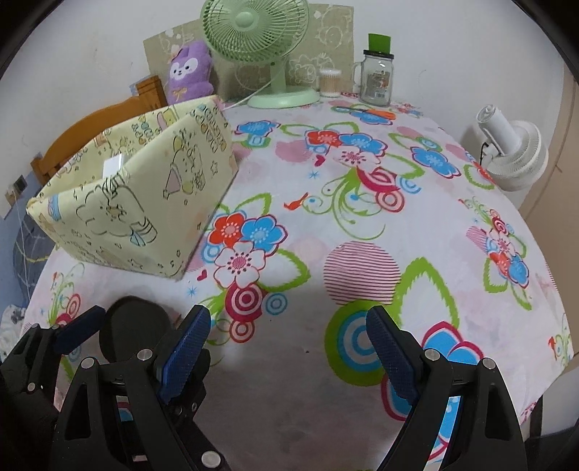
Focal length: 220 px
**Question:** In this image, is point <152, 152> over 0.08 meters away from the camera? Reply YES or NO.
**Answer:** YES.

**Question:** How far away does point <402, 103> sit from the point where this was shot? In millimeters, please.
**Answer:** Somewhere near 454 millimeters.

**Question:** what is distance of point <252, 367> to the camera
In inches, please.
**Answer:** Its depth is about 4.7 inches.

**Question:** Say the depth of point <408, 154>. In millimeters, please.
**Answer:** I'd say 261 millimeters.

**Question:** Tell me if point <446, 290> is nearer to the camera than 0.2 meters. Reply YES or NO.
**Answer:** YES.

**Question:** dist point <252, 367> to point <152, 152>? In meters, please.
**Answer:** It's about 0.144 meters.

